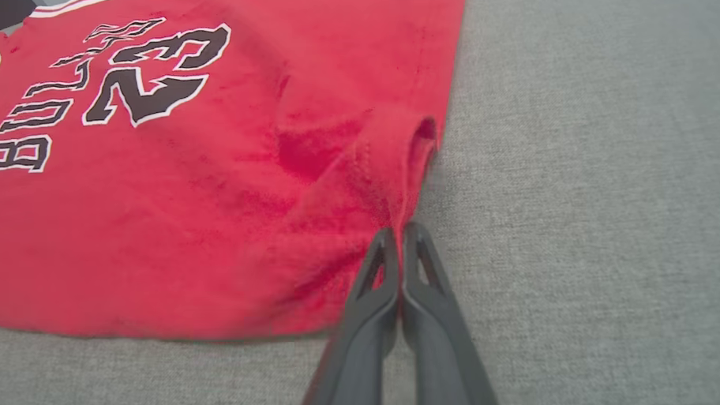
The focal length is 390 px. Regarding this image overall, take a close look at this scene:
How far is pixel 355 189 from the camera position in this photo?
4.94 inches

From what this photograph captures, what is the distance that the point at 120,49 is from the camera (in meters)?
0.26

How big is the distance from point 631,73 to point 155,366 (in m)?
0.21

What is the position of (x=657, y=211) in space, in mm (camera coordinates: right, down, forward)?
(95, 3, 117)

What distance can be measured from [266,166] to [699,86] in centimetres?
17.6

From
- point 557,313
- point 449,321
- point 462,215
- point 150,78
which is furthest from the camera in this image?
point 150,78

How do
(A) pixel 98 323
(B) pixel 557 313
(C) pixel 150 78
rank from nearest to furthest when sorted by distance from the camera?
(B) pixel 557 313
(A) pixel 98 323
(C) pixel 150 78

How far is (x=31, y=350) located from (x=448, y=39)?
0.725ft

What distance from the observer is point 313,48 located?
0.665ft

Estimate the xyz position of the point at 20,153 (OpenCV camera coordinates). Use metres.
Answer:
(-0.189, -0.027, 0.229)

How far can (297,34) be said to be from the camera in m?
0.21

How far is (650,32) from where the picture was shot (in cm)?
15.9

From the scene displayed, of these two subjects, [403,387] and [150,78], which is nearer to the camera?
[403,387]

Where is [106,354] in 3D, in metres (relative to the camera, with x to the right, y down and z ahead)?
(-0.094, 0.057, 0.150)

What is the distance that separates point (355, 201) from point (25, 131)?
0.23 m

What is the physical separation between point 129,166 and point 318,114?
99 millimetres

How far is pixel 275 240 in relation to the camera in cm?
14.0

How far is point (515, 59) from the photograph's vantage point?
0.552ft

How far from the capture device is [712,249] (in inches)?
4.18

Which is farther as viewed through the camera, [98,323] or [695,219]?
[98,323]

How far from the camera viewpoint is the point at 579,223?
0.399 ft

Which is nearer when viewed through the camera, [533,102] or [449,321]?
[449,321]
